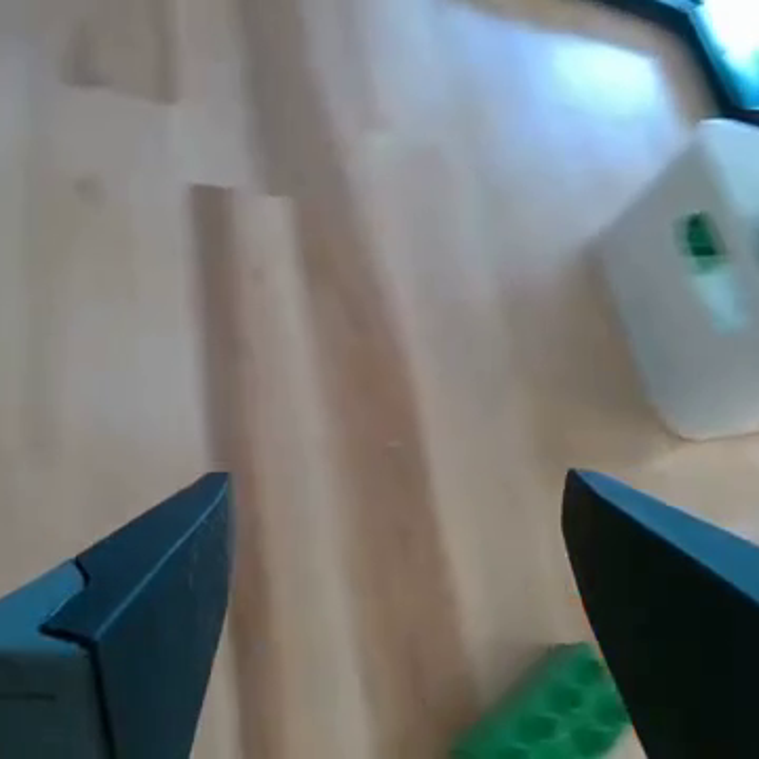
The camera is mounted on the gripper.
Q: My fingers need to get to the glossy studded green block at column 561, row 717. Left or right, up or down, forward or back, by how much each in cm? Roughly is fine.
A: 6 centimeters to the right, 13 centimeters down and 8 centimeters forward in the gripper frame.
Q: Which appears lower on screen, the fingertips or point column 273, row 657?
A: In the picture, point column 273, row 657 appears lower than the fingertips.
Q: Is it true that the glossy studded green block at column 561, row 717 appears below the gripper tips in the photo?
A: Yes.
